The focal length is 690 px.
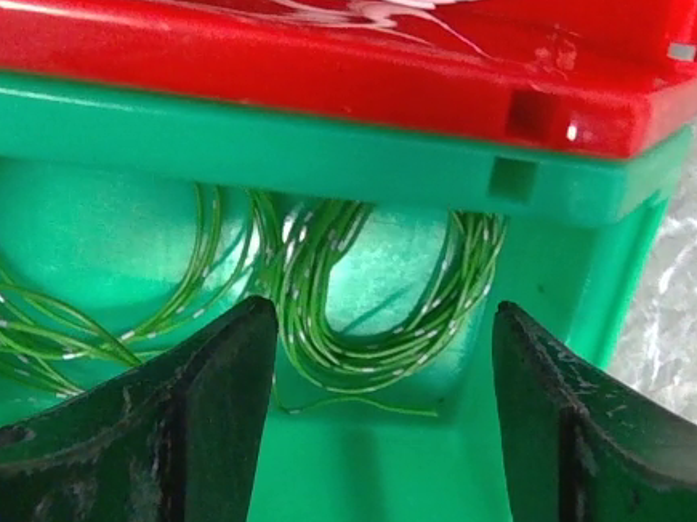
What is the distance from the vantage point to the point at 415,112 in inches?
3.57

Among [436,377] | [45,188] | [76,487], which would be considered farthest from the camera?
[436,377]

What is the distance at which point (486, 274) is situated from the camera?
18.3 centimetres

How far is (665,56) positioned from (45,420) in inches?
4.58

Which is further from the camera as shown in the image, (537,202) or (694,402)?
(694,402)

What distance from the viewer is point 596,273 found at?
0.145 meters

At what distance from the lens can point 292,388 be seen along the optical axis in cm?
20.0

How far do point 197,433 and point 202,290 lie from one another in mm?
94

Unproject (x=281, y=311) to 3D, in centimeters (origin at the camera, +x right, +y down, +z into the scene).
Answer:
(-1.7, 1.3, 18.5)

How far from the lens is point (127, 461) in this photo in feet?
0.242

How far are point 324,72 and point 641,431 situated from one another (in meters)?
0.058

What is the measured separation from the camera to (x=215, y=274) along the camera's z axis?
0.607ft

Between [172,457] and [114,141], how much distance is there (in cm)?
4.0

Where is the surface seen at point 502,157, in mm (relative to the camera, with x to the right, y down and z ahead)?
(21, -14, 94)

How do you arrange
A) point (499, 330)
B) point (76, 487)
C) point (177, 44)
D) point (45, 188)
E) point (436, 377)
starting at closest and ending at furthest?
point (76, 487) < point (177, 44) < point (499, 330) < point (45, 188) < point (436, 377)

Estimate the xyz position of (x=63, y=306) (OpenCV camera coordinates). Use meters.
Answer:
(-0.072, 0.011, 0.182)

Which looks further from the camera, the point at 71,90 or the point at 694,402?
the point at 694,402

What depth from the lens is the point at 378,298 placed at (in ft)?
0.629

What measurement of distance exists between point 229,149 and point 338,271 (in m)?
0.098

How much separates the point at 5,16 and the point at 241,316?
6.5 cm

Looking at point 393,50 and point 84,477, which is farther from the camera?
point 393,50

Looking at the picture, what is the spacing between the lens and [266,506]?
0.176 meters

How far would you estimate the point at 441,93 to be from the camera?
89 millimetres
